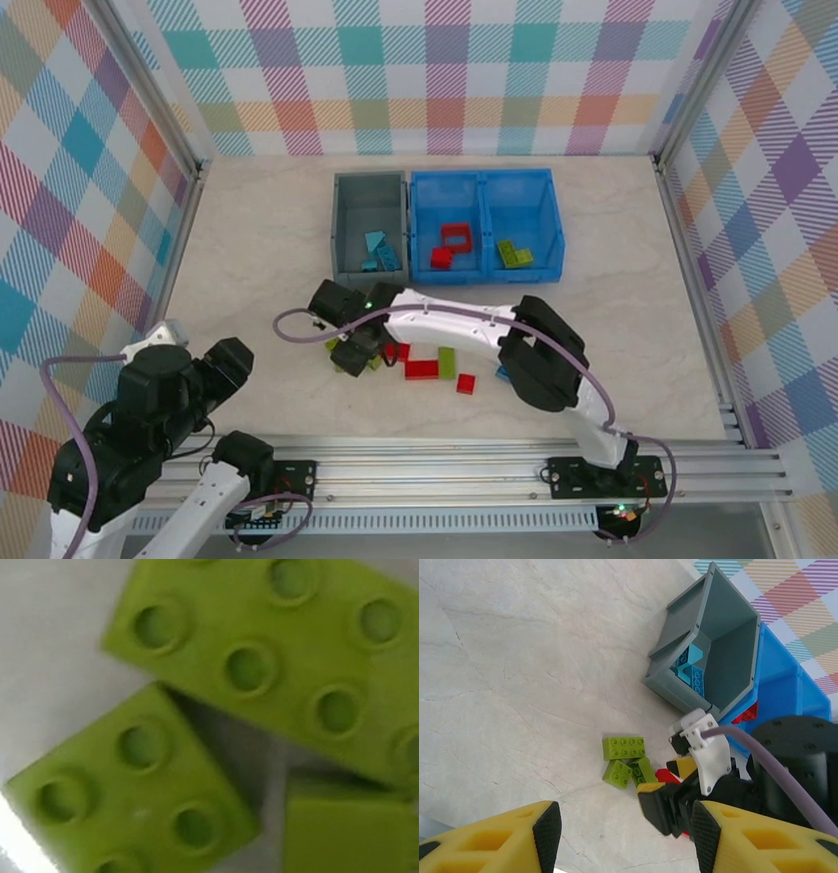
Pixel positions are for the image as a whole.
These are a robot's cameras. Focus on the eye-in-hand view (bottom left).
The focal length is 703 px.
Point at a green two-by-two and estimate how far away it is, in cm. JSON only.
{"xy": [136, 798], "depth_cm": 11.7}
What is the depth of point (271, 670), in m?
0.11
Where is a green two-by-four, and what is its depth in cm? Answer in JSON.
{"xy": [311, 658], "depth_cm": 11.5}
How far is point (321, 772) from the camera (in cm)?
13.5
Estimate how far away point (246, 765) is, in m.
0.14
